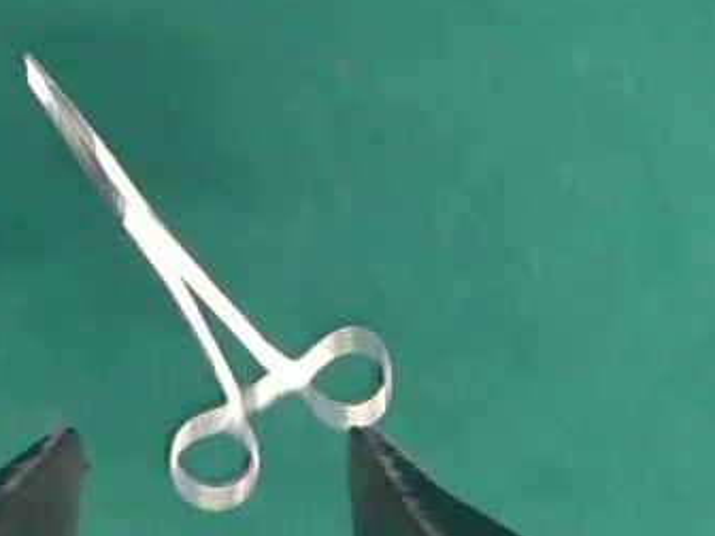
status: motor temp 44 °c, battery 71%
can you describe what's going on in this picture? a metal clamp-style surgical tool is lying diagonally on a plain green surface, with its tip toward the upper left. two dark, blurry gripper fingers poke in along the bottom edge. nothing else is sitting on the surface.
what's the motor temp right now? 44 °c
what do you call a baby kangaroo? a baby kangaroo is called a joey.
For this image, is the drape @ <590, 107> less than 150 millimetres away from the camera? nope
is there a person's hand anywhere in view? no, there's no hand in view.
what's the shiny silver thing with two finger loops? it looks like a pair of surgical forceps, the clamp kind also called a hemostat.
